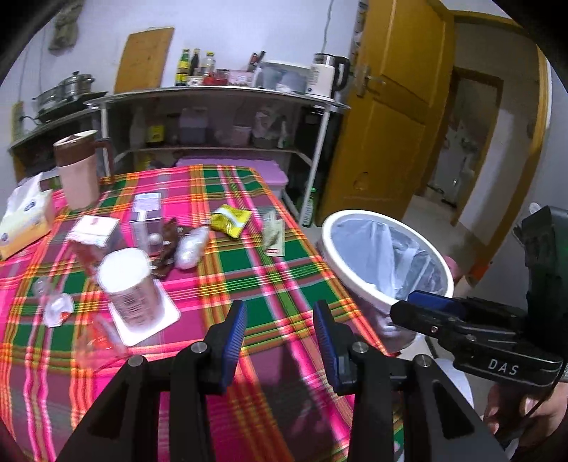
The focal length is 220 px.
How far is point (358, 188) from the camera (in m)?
1.220
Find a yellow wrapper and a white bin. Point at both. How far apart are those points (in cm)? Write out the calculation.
Yellow wrapper: pixel (229, 220), depth ≈ 27.7 cm
White bin: pixel (381, 260), depth ≈ 43.0 cm
Offset across the image ≈ 28.7 cm
Depth offset = 43.0 − 27.7 = 15.3 cm
Distance = √(offset across the image² + depth offset²) = √(28.7² + 15.3²) = 32.5 cm
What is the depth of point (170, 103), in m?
0.884
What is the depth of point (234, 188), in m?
0.401
